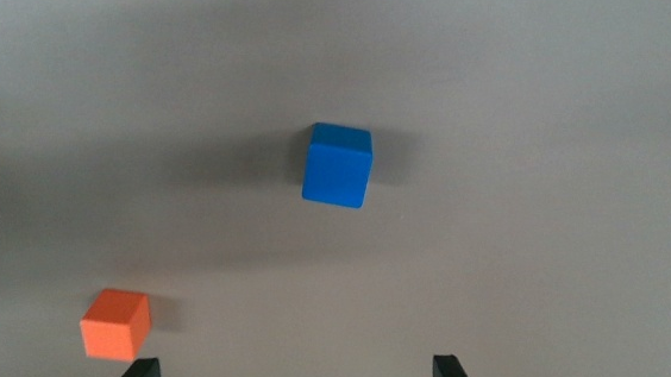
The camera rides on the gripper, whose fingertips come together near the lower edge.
Operator: How big a vertical shift, in the gripper frame, aims the gripper at the blue block?
Robot: Up by 2.5in
Operator: Approach-axis distance from fingertips to the blue block, please.
Robot: Around 7.9in
Operator: What lateral offset do the fingertips have to make up to be aligned with the blue block?
Robot: Right by 0.9in
